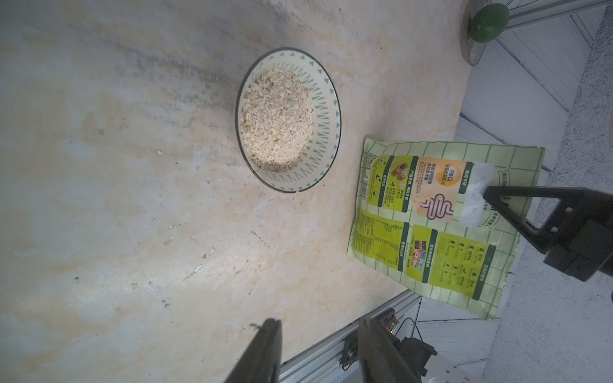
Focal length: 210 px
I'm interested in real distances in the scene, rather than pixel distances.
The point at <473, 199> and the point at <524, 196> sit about 4.3 cm from each other.
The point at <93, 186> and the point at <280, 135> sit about 15.2 cm from each other.
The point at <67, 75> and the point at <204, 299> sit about 21.2 cm from each other.
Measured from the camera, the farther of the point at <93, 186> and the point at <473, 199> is the point at <473, 199>.
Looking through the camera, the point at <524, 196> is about 22.2 cm away.
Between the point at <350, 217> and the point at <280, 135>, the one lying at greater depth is the point at <350, 217>.
